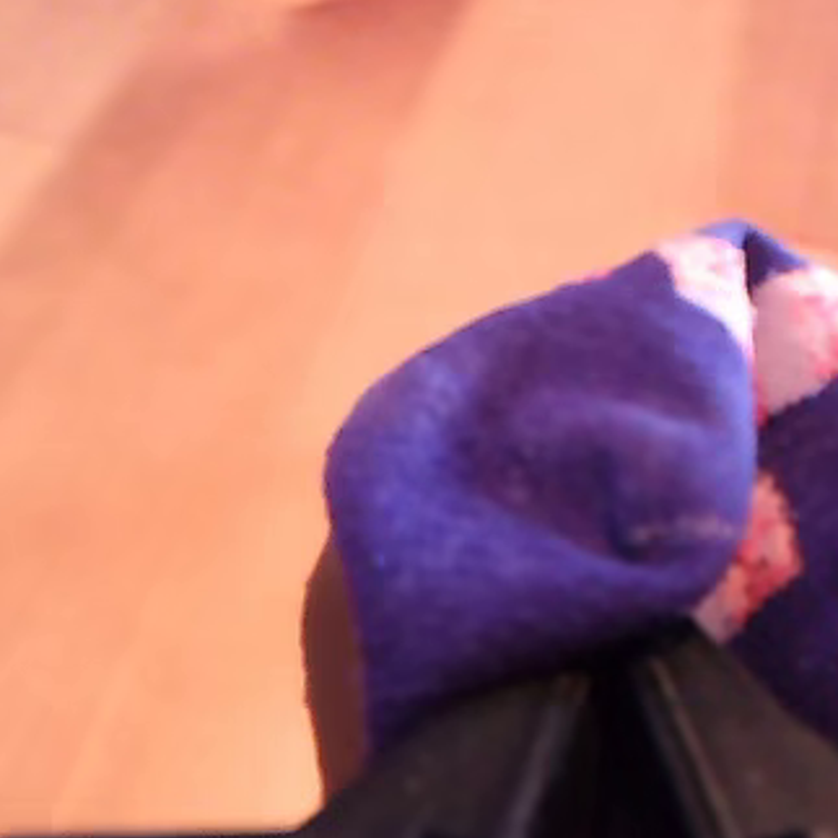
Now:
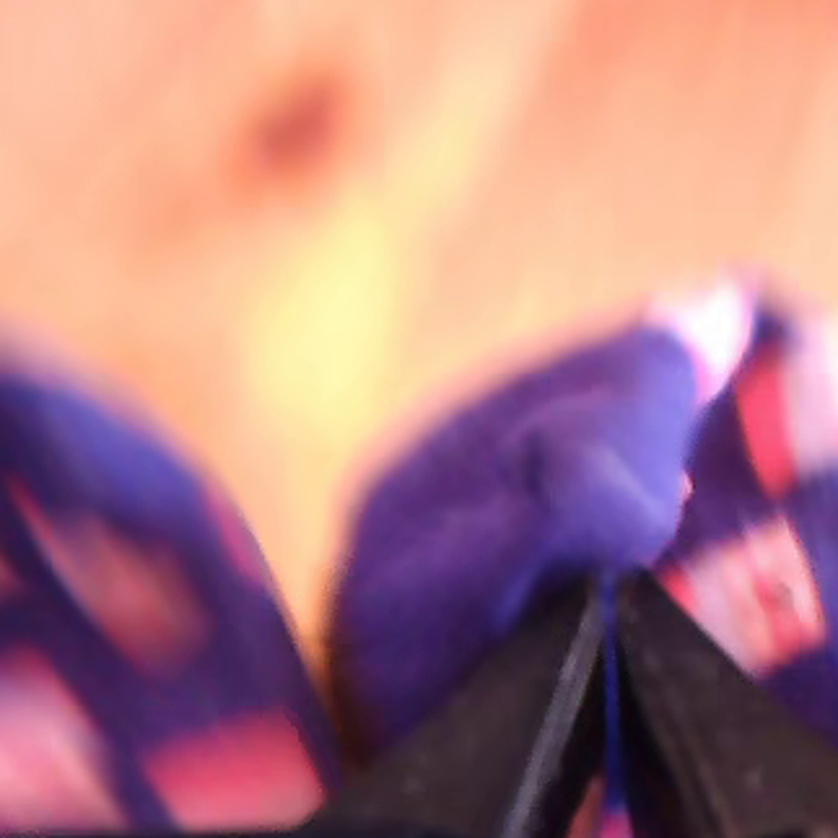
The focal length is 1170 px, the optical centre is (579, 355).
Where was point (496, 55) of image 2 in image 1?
[6, 151]
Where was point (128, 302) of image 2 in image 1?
out of view
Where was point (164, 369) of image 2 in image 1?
out of view
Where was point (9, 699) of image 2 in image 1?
out of view
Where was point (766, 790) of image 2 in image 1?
on the gripper
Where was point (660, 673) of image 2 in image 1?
on the gripper
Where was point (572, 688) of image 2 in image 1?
on the gripper
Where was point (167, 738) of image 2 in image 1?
out of view
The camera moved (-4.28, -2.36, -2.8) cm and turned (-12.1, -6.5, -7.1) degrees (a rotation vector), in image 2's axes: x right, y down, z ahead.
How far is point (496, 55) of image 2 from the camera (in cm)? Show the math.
Same point in image 1: (6, 151)
Lens distortion: small
Corrected for the turn = (6, 151) rotated by (12.1, 6.5, 7.1) degrees = (176, -165)
Shift in x = 176 − 496 = -320 px
Pixels from centre = 176 − 579 = -403 px
Depth = (focal length × move right − pixels from centre × move ahead) ÷ shift = (1170 × (-4.28) − (-403) × (-2.8)) ÷ (-320) = (-5007.6 − 1128.4) ÷ (-320) = -6136 ÷ (-320) = 19.2 cm
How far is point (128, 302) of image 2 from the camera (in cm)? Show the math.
Same point in image 1: out of view, so can't triangulate
Depth ≈ 17.2 cm
